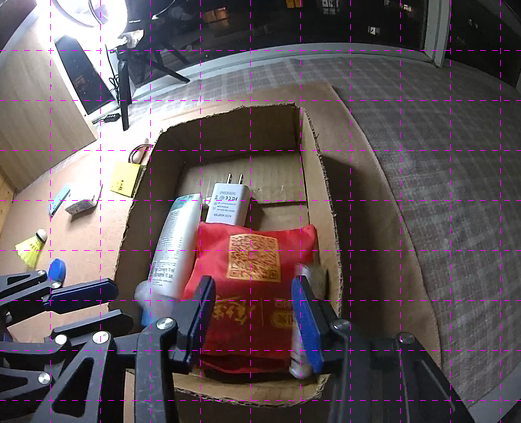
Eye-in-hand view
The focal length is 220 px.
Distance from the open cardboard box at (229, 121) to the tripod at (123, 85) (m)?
0.329
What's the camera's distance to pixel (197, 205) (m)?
0.222
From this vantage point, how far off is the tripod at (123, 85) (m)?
0.354
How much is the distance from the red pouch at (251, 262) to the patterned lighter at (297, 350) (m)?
0.070
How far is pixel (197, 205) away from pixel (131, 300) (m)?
0.114
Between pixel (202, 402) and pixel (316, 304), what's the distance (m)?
0.163
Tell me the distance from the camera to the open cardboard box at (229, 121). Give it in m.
0.238
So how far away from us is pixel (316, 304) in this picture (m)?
0.089
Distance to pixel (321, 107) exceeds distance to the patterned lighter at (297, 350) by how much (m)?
0.179
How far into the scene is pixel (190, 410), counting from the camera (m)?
0.138
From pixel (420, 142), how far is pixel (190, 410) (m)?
0.430
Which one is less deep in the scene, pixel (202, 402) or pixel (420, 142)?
pixel (202, 402)
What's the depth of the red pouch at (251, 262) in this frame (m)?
0.150
